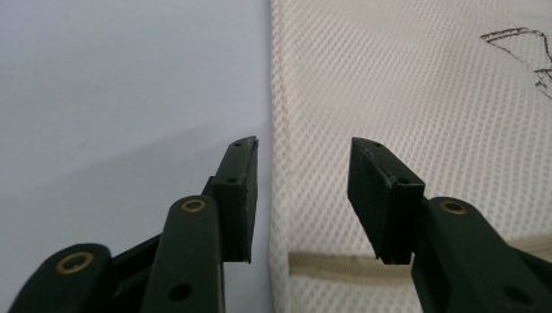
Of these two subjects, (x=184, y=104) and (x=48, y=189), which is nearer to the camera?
(x=48, y=189)

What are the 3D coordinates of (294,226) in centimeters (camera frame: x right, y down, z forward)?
(0.9, 3.4, 13.7)

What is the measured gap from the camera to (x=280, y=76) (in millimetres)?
173

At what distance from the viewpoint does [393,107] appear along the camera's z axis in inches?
7.61

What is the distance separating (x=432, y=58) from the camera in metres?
0.22

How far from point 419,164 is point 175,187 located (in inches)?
5.83

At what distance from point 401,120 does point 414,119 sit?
11 millimetres

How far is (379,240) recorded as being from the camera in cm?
7.9

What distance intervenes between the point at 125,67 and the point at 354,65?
14.3 cm

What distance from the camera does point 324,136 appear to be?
16.6 centimetres

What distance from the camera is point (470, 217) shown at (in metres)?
0.07

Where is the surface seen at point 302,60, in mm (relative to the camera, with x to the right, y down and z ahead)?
(17, -62, 183)

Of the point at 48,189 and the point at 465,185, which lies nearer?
the point at 48,189

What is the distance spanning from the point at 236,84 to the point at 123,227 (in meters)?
0.09

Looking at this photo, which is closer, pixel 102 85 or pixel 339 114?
pixel 102 85

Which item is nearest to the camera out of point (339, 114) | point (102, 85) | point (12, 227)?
point (12, 227)

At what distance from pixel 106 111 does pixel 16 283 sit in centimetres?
7.8

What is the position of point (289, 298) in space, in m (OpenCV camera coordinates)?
(0.006, 0.058, 0.116)

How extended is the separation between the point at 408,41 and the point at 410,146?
0.306 feet

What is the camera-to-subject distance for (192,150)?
143 mm

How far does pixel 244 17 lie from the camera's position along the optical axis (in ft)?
0.59

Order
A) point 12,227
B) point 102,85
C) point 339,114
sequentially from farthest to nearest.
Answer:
point 339,114 > point 102,85 > point 12,227

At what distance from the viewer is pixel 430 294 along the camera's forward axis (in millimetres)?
67
